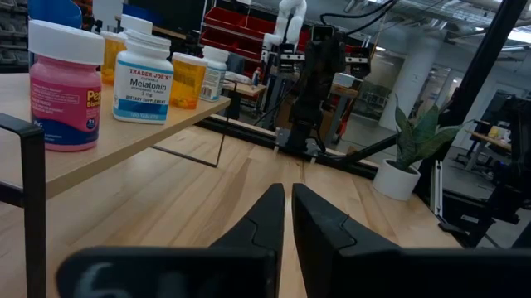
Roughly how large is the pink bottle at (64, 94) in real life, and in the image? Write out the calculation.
True size ≈ 7.7 cm
Edges: (62, 151), (67, 27)
Size in pixels = √((67 − 62)² + (151 − 27)²) = 124 px
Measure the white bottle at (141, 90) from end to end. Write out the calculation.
True size ≈ 7.9 cm
Edges: (139, 121), (147, 35)
Size in pixels = √((147 − 139)² + (121 − 35)²) = 86 px
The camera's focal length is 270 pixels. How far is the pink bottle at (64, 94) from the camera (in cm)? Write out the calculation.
Depth = focal length × true size ÷ size in pixels = 270 × 7.7 ÷ 124 = 16.8 cm
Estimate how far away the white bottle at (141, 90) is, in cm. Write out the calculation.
Depth = focal length × true size ÷ size in pixels = 270 × 7.9 ÷ 86 = 24.8 cm
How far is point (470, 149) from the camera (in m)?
4.819
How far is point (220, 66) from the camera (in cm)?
41.7
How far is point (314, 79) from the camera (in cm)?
59.1
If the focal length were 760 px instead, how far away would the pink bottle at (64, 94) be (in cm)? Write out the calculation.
Depth = focal length × true size ÷ size in pixels = 760 × 7.7 ÷ 124 = 47.2 cm
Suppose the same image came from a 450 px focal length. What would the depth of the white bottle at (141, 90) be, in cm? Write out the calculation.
Depth = focal length × true size ÷ size in pixels = 450 × 7.9 ÷ 86 = 41.3 cm
